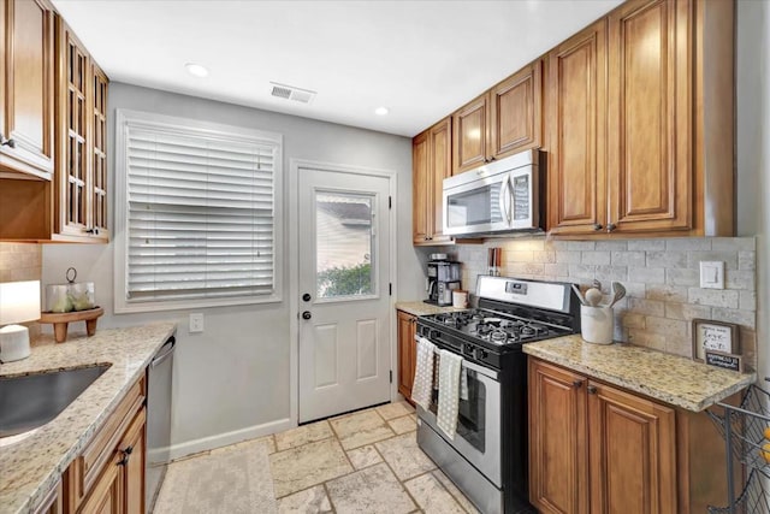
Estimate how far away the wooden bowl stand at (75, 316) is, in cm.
175.6
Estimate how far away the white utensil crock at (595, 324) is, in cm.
173.4
